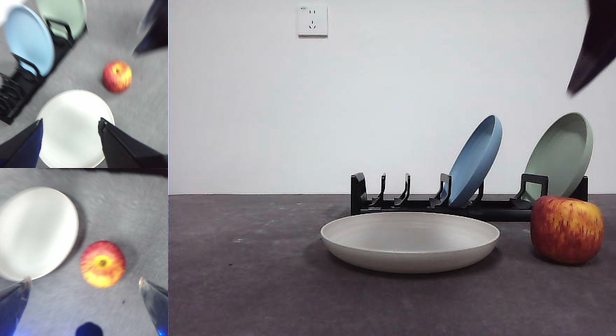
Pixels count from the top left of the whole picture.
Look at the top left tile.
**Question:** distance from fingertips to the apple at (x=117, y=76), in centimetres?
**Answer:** Approximately 29.6 cm

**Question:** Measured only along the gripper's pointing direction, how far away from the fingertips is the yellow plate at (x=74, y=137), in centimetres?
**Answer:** Approximately 23.3 cm

